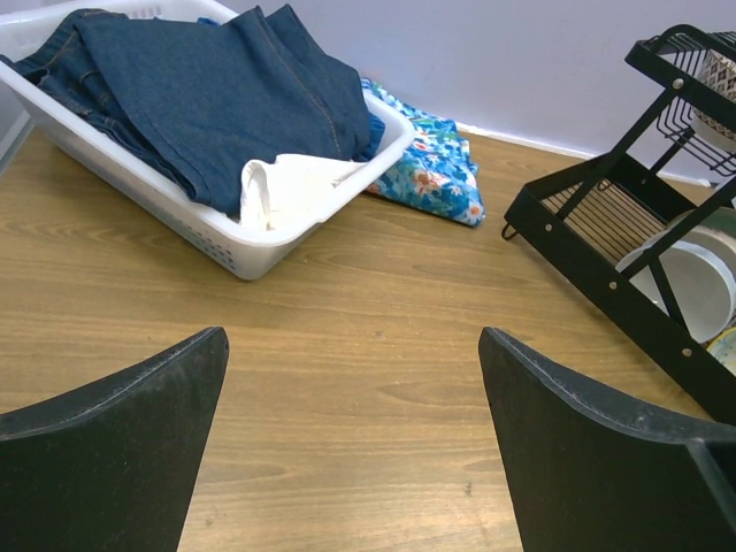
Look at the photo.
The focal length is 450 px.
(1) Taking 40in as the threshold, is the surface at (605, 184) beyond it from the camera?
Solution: No.
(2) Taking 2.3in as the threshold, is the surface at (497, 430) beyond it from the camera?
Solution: Yes.
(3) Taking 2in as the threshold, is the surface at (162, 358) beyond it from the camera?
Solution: Yes.
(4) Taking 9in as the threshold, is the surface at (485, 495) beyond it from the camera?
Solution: Yes.
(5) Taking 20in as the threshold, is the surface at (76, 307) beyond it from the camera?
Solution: No.
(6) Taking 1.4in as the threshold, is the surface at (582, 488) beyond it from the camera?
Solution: Yes.
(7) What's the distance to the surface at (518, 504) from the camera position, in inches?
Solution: 4.5in.
